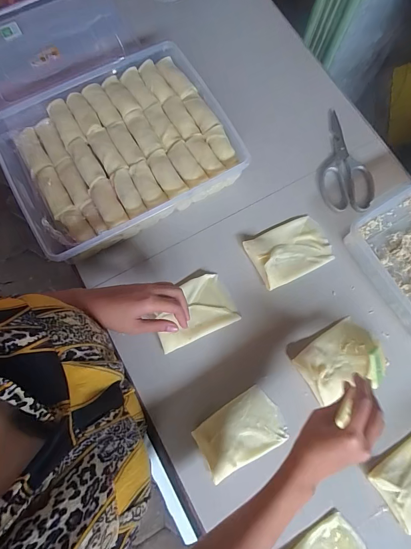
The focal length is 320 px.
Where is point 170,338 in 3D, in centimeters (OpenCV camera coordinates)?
(-5.5, 10.0, 50.0)

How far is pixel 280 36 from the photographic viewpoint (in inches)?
29.89

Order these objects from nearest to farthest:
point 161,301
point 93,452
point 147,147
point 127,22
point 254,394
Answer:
point 93,452 → point 161,301 → point 254,394 → point 147,147 → point 127,22

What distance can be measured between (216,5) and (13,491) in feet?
3.005

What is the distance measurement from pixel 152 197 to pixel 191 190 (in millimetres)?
62

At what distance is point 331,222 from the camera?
0.561 m

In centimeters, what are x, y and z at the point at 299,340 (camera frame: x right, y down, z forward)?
(15.0, 10.6, 51.3)

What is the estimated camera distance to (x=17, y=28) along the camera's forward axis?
668mm

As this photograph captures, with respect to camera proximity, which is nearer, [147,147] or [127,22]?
[147,147]

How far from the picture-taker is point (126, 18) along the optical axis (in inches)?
29.28

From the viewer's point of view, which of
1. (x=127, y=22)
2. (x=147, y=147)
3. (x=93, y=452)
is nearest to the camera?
(x=93, y=452)

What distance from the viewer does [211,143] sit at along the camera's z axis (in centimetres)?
54.8

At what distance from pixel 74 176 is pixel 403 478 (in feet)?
2.270

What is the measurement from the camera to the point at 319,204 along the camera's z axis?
574 mm

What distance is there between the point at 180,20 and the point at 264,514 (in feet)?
3.092

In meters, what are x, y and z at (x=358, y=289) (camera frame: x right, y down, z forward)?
(0.256, 0.026, 0.534)

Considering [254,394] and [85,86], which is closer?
[254,394]

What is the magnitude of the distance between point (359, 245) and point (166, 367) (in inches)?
14.88

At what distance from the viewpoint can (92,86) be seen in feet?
1.879

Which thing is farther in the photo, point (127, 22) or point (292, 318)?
point (127, 22)

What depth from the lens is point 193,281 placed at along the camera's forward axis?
52.8cm

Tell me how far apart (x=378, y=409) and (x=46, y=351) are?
36.0cm

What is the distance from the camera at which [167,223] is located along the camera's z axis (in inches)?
21.79
